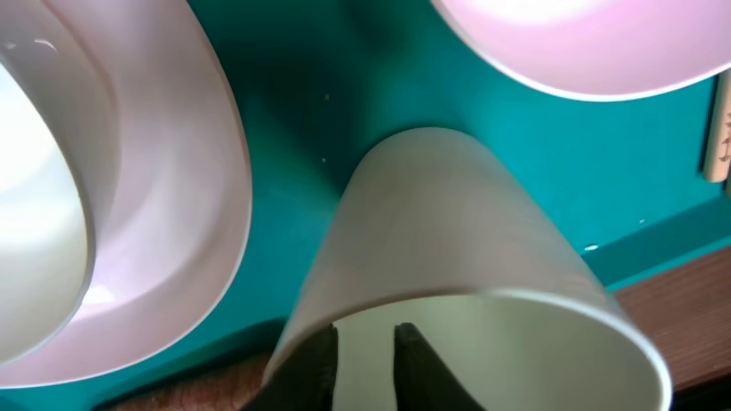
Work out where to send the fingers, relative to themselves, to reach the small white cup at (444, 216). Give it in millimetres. right by 18; up by 36; back by 1
